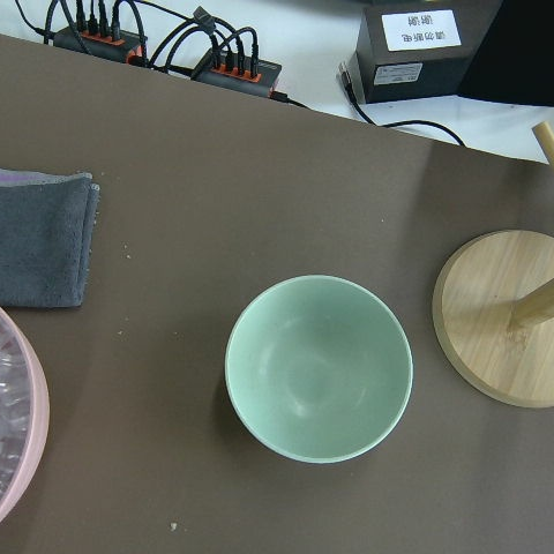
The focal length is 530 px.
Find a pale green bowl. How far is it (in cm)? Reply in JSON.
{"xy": [319, 364], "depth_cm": 42.7}
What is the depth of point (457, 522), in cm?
40.3
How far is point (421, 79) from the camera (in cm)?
60.5
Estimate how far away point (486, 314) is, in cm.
44.0
